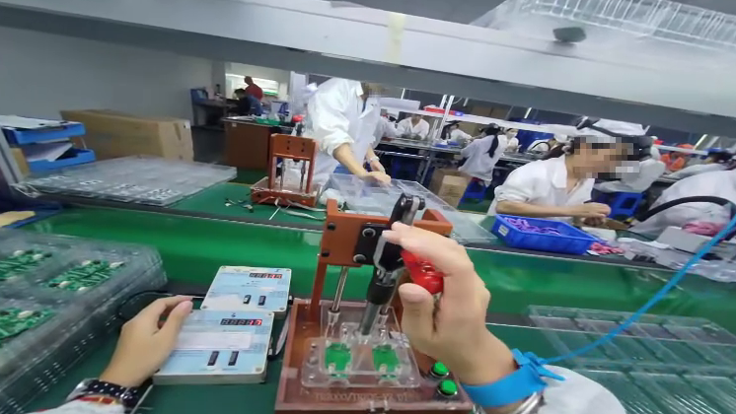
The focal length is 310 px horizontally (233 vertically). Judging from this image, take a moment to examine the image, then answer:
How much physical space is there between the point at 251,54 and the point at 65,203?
2.451 feet

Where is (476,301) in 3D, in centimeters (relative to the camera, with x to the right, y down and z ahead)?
(6.3, 7.4, 17.6)

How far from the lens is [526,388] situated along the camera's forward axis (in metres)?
0.193

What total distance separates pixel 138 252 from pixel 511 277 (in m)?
1.492

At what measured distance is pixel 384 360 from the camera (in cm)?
31.5

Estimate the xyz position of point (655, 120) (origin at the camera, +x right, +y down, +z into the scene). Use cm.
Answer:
(54.0, -20.9, 63.1)

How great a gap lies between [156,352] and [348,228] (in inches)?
10.81

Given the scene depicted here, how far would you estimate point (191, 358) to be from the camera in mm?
322

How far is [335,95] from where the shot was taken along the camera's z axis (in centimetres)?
128.5

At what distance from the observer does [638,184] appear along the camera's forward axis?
5.294 meters

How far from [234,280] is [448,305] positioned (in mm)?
409

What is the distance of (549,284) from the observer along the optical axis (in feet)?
4.576

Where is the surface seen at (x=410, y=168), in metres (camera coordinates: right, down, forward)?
(0.723, -0.836, 5.505)

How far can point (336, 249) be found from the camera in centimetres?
30.0

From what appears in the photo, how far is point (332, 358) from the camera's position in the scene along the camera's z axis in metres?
0.305

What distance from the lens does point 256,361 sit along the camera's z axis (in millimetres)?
329
